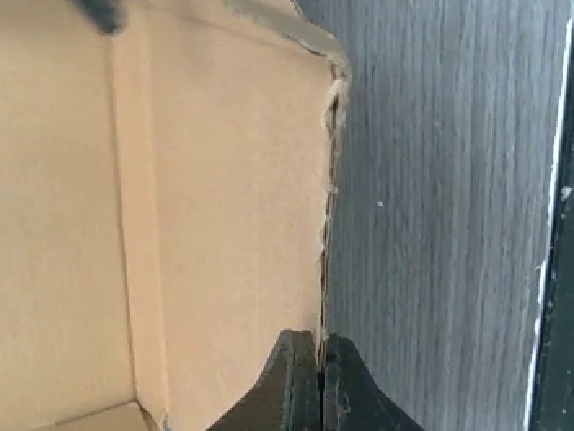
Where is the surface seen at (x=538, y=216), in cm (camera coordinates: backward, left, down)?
(-19.3, -7.8, 0.0)

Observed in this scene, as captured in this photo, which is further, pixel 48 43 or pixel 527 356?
pixel 48 43

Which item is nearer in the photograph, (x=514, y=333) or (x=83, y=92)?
(x=514, y=333)

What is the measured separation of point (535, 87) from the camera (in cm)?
18.5

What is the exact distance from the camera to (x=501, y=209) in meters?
0.199

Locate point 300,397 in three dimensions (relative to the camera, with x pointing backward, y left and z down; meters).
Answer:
(-0.098, -0.002, 0.028)

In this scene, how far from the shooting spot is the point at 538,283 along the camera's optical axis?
0.647 ft

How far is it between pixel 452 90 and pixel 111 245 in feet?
0.603

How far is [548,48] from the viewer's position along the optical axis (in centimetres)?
18.1

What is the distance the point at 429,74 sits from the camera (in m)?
0.202

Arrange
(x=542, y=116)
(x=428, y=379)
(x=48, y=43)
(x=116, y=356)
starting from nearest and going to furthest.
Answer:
(x=542, y=116), (x=428, y=379), (x=48, y=43), (x=116, y=356)

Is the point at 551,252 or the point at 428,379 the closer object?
the point at 551,252

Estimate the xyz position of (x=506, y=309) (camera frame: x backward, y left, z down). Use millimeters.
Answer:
(-205, -73, 31)

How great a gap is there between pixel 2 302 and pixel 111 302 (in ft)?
0.162

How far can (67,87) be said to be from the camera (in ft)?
0.907

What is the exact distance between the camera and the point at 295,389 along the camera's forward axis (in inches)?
3.99

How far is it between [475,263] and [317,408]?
0.418 ft

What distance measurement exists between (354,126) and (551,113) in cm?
6.6

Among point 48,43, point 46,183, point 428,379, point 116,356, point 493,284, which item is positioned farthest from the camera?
point 116,356

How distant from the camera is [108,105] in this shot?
0.284 meters

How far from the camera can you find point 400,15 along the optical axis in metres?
0.203

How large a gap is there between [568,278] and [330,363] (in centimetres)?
11.0
